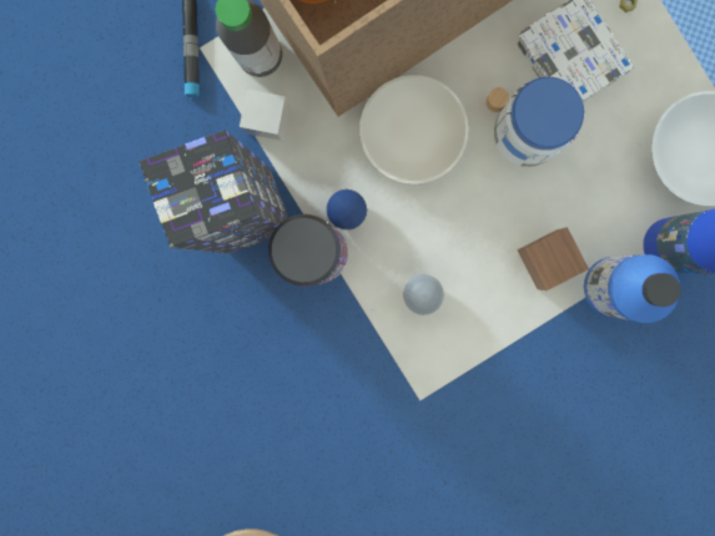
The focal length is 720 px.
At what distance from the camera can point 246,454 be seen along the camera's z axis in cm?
77.9

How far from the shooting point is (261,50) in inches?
27.62

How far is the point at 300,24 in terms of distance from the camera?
1.823 ft

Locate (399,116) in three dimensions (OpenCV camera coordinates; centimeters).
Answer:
(4.6, -16.2, 76.8)

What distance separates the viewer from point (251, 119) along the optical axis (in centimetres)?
73.9

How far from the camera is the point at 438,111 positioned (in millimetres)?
763

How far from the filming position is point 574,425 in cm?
76.3

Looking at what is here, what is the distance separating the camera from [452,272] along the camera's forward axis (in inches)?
30.27

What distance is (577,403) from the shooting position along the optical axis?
0.76 meters

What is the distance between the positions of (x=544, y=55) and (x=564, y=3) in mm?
59

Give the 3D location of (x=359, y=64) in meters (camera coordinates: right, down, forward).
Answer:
(0.003, -0.182, 0.642)

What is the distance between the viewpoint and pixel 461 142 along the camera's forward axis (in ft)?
2.45

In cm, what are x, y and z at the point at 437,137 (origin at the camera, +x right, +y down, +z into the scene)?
(8.6, -14.0, 76.6)
